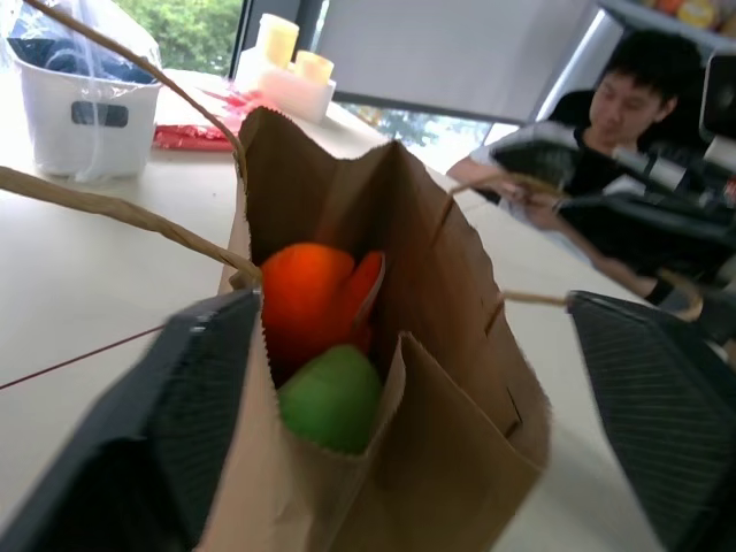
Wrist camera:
Where in the image do you see the orange plush toy, and how far from the camera (in centimetres)? -> x=308, y=301, 24 cm
Do you have the green plush toy in sight? -> Yes.
